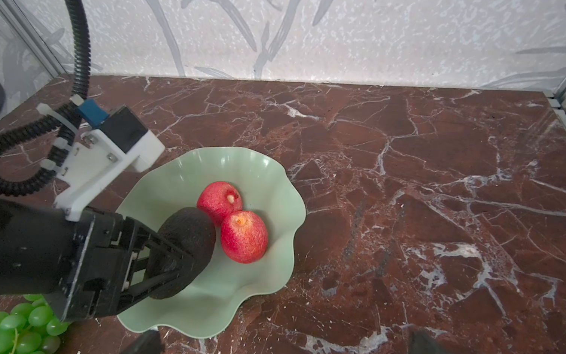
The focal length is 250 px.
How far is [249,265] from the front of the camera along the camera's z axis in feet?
0.989

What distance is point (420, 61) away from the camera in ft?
1.699

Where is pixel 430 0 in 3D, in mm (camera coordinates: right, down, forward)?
(250, -278, 454)

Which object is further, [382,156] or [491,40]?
[491,40]

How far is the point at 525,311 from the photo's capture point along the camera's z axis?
0.251 metres

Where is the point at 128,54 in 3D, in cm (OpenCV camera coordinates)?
(-39.2, -28.7, 66.2)

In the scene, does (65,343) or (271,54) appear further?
(271,54)

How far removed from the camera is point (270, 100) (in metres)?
0.528

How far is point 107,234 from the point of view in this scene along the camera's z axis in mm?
171

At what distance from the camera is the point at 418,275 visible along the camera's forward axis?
282mm

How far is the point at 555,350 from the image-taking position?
22.9 centimetres

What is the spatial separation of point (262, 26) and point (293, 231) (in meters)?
0.446

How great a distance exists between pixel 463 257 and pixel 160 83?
664mm

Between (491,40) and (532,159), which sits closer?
(532,159)

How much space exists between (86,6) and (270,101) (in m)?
0.480

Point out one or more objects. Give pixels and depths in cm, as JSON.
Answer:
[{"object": "bowl", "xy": [234, 166], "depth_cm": 34.9}, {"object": "avocado", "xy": [188, 226], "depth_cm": 25.9}]

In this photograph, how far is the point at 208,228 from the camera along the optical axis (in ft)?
0.894

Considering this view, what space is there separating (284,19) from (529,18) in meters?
0.416
